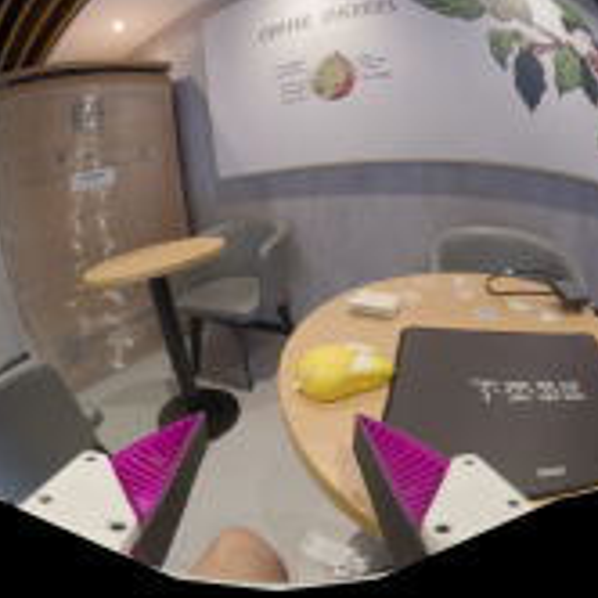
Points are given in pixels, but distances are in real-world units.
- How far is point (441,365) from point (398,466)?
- 0.23 m.
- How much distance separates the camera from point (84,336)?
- 1.55 m.
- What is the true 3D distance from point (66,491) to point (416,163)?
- 1.51 m.
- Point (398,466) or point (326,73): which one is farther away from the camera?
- Point (326,73).
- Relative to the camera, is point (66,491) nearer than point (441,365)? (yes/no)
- Yes.
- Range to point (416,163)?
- 1.27 m.
